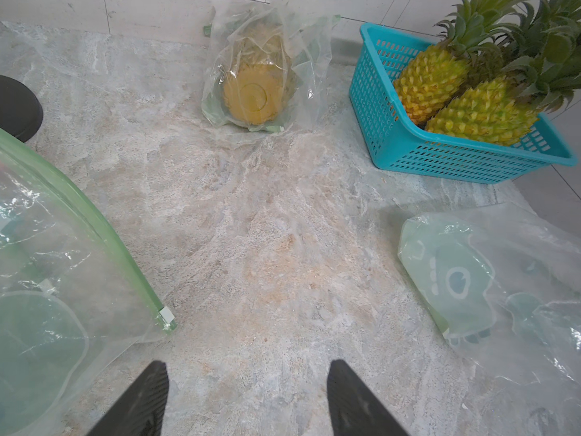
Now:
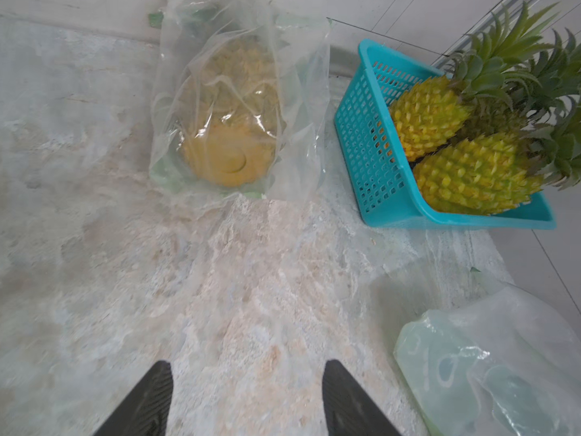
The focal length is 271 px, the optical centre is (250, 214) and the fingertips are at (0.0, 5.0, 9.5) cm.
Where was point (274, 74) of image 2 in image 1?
[282, 30]
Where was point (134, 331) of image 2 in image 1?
[190, 205]
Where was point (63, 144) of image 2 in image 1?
[148, 100]
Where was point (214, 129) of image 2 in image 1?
[243, 71]
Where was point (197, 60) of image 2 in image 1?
[232, 34]
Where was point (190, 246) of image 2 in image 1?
[228, 164]
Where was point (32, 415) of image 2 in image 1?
[129, 236]
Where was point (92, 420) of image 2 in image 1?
[163, 246]
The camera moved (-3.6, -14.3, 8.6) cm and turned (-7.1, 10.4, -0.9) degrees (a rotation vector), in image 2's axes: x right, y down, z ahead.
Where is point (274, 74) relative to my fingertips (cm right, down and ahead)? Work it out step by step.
Same point in image 1: (282, 30)
Lens distortion: small, but non-square pixels can throw off triangulation
Depth ≈ 22.3 cm
Right of the camera ≈ 2.1 cm
Down from the camera ≈ -10.8 cm
From the fingertips = (right, down, depth) - fingertips = (2.1, -10.8, 22.3) - (0.0, 5.0, 9.5) = (2.1, -15.8, 12.8) cm
Would closing now pinch that exact spot? no
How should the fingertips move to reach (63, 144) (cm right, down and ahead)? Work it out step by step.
Same point in image 1: (148, 100)
Lens distortion: small, but non-square pixels can throw off triangulation
Depth ≈ 25.6 cm
Right of the camera ≈ -17.7 cm
Down from the camera ≈ -6.3 cm
From the fingertips = (right, down, depth) - fingertips = (-17.7, -6.3, 25.6) - (0.0, 5.0, 9.5) = (-17.7, -11.3, 16.1) cm
Would closing now pinch that exact spot? no
